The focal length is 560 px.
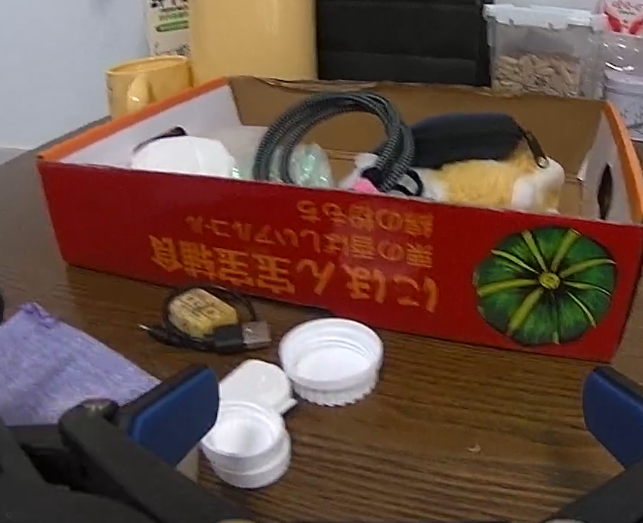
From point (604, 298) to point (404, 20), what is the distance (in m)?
0.478

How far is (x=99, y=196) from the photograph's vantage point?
0.293 meters

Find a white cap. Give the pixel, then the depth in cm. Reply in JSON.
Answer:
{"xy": [330, 359], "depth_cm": 22.5}

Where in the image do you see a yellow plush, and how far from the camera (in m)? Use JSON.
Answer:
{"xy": [500, 175], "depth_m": 0.273}

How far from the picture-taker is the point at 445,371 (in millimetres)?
235

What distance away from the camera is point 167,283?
30.6 centimetres

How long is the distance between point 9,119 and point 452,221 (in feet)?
4.178

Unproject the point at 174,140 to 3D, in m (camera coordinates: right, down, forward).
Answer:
(-0.102, -0.081, 0.368)

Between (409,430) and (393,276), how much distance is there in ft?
0.226

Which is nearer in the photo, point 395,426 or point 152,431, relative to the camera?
point 152,431

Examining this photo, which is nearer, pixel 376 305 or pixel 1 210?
pixel 376 305

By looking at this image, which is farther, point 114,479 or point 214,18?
point 214,18

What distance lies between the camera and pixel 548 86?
0.531 metres

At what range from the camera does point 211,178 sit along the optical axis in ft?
0.837

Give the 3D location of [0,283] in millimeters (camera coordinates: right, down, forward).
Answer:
(-213, 16, 327)

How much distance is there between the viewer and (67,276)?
33.0cm

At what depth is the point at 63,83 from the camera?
1.025 meters

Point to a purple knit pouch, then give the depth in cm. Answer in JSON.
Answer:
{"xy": [23, 372], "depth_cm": 22.7}

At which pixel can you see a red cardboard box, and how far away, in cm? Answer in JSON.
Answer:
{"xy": [340, 267], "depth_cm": 25.2}

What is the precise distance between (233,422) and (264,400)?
0.021 metres

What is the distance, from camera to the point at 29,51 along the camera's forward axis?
103.6cm

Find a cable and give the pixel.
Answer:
(226, 338)
